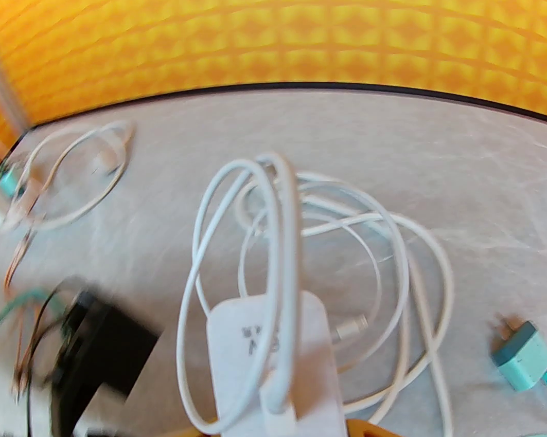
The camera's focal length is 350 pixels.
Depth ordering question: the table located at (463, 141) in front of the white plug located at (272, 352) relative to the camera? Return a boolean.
False
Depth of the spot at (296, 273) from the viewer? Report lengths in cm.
6.5 cm.
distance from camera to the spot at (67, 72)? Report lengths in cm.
54.9 cm.
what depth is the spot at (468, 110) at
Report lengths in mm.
416 mm.
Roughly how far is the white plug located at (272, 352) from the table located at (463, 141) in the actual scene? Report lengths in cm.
40.9 cm.
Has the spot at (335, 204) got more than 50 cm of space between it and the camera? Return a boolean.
False
